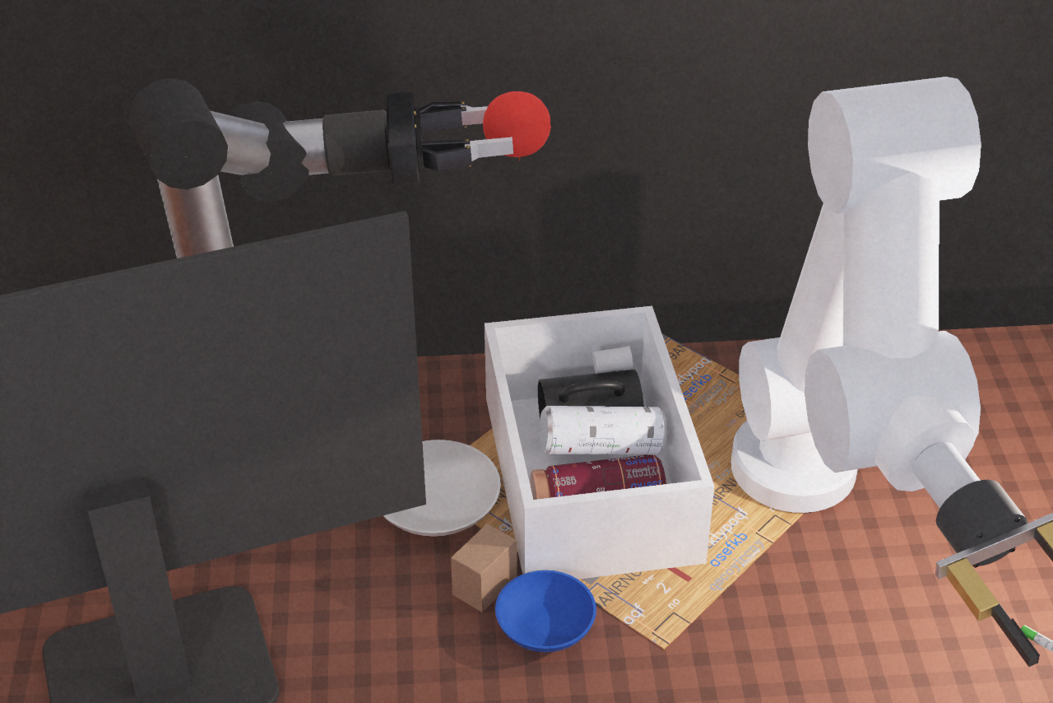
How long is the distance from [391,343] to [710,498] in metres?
0.417

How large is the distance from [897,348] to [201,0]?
1.088 metres

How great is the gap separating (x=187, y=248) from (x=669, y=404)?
55.5cm

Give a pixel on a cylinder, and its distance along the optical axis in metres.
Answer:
(612,360), 1.860 metres

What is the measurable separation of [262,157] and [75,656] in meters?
0.560

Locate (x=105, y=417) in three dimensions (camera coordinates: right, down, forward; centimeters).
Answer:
(-36.8, 5.8, 140.5)

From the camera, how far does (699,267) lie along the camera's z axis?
2398 mm

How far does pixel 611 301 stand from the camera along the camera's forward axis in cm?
242.9

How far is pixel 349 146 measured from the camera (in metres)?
1.774

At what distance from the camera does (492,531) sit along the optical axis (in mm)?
1707

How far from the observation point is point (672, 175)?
89.97 inches

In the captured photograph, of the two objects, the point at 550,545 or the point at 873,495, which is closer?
the point at 550,545

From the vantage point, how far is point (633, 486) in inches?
69.42

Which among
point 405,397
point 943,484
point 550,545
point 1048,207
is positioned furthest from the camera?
point 1048,207

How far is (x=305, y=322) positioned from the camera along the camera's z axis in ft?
4.641

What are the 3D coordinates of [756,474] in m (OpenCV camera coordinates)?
(0.258, 0.138, 1.804)

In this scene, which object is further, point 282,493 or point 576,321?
point 576,321

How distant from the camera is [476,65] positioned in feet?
7.034
